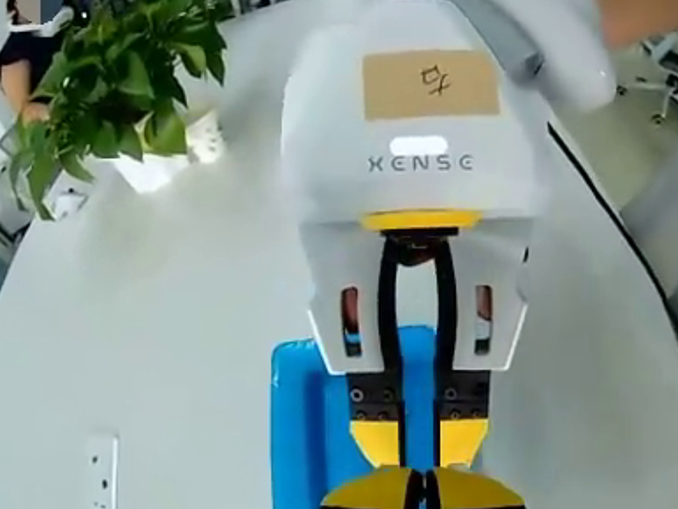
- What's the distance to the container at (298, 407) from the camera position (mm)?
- I'd say 274mm.
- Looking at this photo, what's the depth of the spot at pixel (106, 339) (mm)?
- The depth is 401mm.
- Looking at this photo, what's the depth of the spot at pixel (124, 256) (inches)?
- I'd estimate 19.1in.
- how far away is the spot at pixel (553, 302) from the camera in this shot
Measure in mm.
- Roughly 286mm.
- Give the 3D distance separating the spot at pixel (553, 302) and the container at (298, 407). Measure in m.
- I'd say 0.236m.
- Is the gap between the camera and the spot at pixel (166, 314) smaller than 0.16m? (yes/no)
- No.
